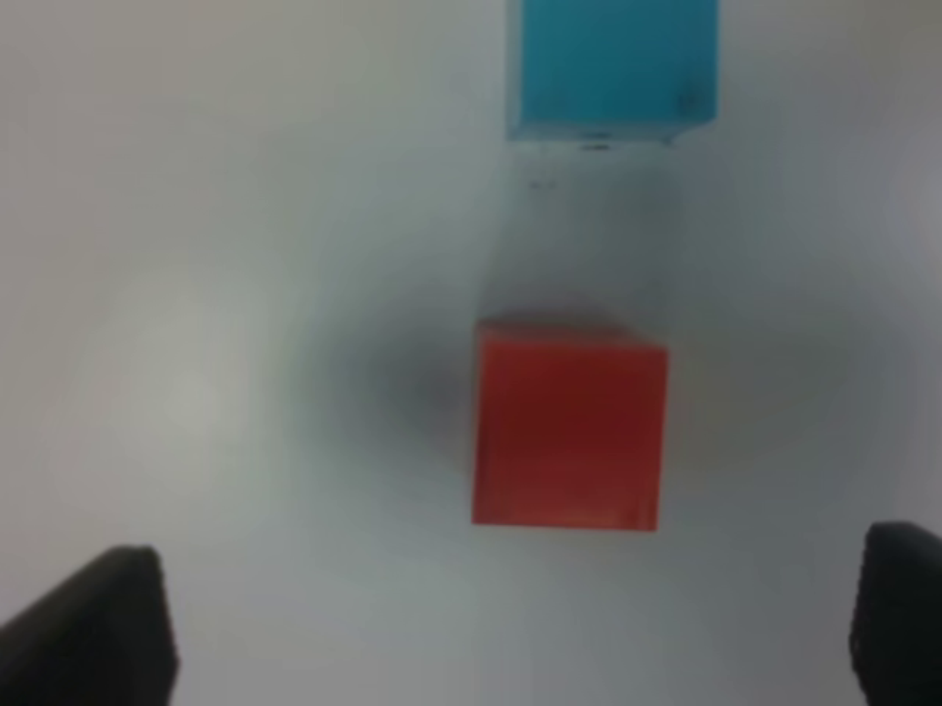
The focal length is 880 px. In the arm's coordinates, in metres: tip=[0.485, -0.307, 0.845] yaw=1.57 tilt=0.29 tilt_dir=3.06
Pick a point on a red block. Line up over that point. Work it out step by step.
Red block: at (570, 427)
Spot straight below the gripper: (483, 480)
Gap right in the picture ≈ 0.018 m
Gap up in the picture ≈ 0.011 m
Picture right, in the arm's axes = (cos(yaw), sin(yaw)) = (cos(1.57), sin(1.57)) = (0.001, 1.000)
Picture up, in the arm's axes = (-sin(yaw), cos(yaw)) = (-1.000, 0.001)
Move = gap right × picture right + gap up × picture up = 0.018 × (0.001, 1.000) + 0.011 × (-1.000, 0.001) = (-0.011, 0.018) m
New position = tip + move = (0.485, -0.307) + (-0.011, 0.018) = (0.474, -0.289) m
Length of the move = √((-0.011)² + 0.018²) = 0.021 m
Lined up before moving (within 0.02 m)? 0.021 ≥ 0.02, so no
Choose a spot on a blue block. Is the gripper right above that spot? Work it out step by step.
Blue block: at (611, 66)
Spot straight below the gripper: (483, 480)
Gap right in the picture ≈ 0.025 m
Gap up in the picture ≈ 0.081 m
Picture right, in the arm's axes = (cos(yaw), sin(yaw)) = (cos(1.57), sin(1.57)) = (0.001, 1.000)
Picture up, in the arm's axes = (-sin(yaw), cos(yaw)) = (-1.000, 0.001)
Move = gap right × picture right + gap up × picture up = 0.025 × (0.001, 1.000) + 0.081 × (-1.000, 0.001) = (-0.081, 0.025) m
New position = tip + move = (0.485, -0.307) + (-0.081, 0.025) = (0.404, -0.282) m
Length of the move = √((-0.081)² + 0.025²) = 0.085 m
Lined up (within 0.02 m)? 0.085 ≥ 0.02, so no
